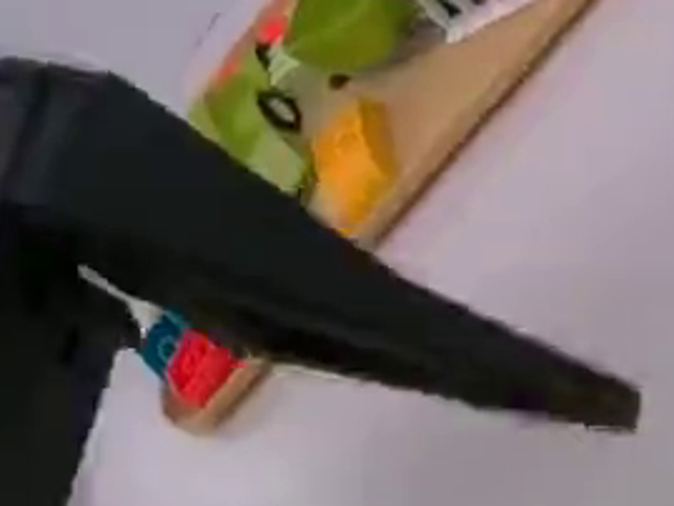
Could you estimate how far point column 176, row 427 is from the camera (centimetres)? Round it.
Around 52 centimetres
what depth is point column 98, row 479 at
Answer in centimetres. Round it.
Around 57 centimetres
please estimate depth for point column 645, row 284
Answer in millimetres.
Around 314 millimetres
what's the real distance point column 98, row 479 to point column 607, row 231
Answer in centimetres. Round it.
Around 36 centimetres
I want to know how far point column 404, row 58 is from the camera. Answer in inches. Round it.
Around 20 inches
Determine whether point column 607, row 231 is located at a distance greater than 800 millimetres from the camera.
No
